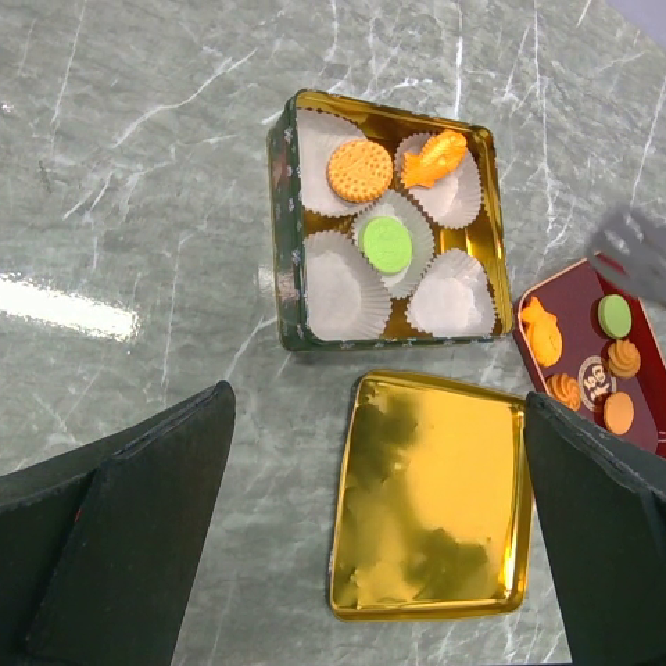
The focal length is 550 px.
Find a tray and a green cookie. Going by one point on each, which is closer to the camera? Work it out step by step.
Tray: pixel (433, 514), depth ≈ 42.3 cm
Green cookie: pixel (615, 315), depth ≈ 54.5 cm
Comparison: 42.3 < 54.5
Answer: tray
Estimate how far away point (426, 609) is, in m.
0.408
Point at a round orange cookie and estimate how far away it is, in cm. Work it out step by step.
Location: (360, 167)
Edges: (328, 170), (391, 170)
Span in pixels = 391 − 328 = 63 px
Actual span ≈ 4.7 cm
Depth = focal length × actual span ÷ span in pixels = 550 × 4.7 ÷ 63 = 41.0 cm
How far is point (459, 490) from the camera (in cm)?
43.7
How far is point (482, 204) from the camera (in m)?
0.445
